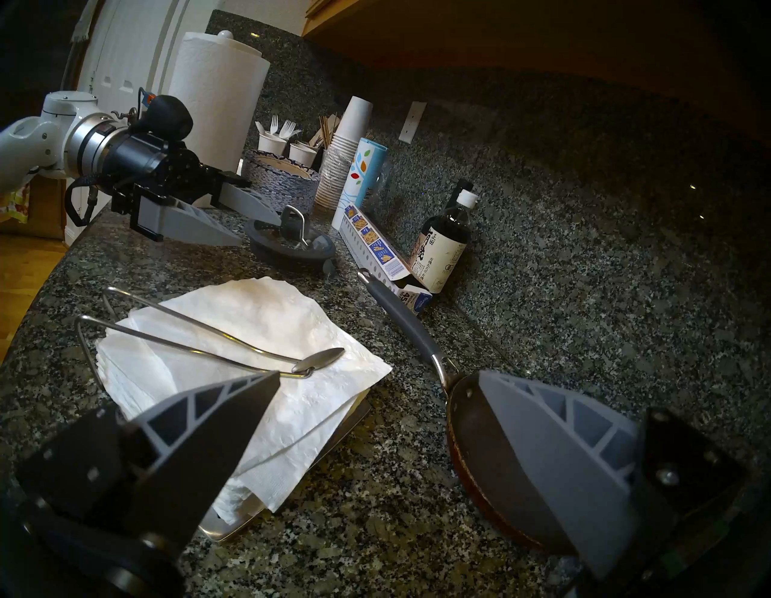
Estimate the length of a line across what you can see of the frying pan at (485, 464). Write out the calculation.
Physical size ≈ 27.6 cm
Opposite edges: (399, 299), (535, 548)
Size in the image = √((535 - 399)² + (548 - 299)²) = 284 px
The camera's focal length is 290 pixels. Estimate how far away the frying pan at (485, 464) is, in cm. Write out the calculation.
Distance from the camera = focal length · physical size / size in the image = 290 · 27.6 / 284 = 28.2 cm
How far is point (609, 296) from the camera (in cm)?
35.0
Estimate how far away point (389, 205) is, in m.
0.824
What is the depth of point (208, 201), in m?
0.523
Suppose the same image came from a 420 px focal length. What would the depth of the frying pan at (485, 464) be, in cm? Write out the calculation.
Distance from the camera = focal length · physical size / size in the image = 420 · 27.6 / 284 = 40.8 cm
